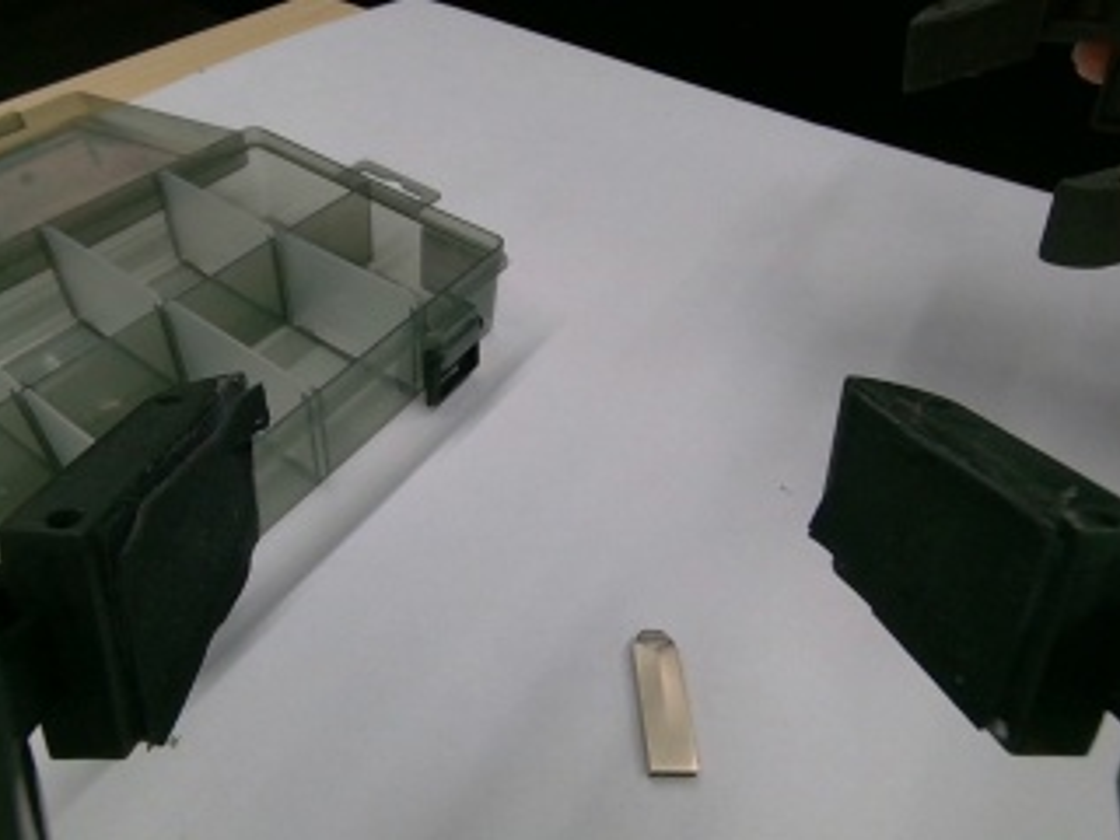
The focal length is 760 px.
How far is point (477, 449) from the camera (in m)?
0.258
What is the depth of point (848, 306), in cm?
32.8
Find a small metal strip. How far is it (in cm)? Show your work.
Position in the image: (656, 652)
Edges: (653, 630), (675, 775)
Apparent size = √((675 − 653)² + (775 − 630)²) = 147 px
Actual size ≈ 3.7 cm
Distance = focal length × actual size / apparent size = 760 × 3.7 / 147 = 19.1 cm
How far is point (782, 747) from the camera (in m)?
0.197
